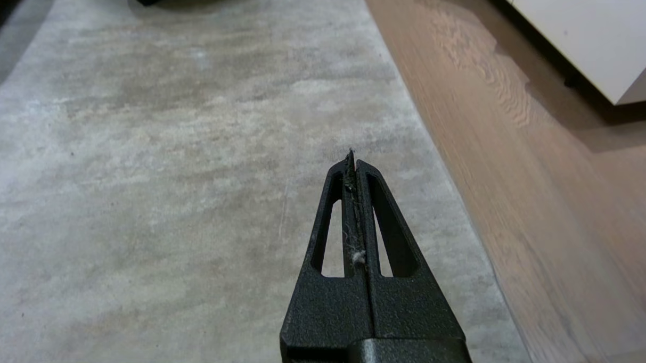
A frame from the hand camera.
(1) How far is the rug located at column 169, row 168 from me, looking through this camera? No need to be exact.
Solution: I'd say 97 cm.
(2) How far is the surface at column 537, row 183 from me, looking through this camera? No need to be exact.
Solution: I'd say 90 cm.
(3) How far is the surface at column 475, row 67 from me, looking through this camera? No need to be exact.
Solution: I'd say 121 cm.
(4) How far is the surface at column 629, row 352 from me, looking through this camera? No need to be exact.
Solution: I'd say 65 cm.
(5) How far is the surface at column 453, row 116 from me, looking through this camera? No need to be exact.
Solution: I'd say 106 cm.
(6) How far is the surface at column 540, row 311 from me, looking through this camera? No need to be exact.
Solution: I'd say 70 cm.
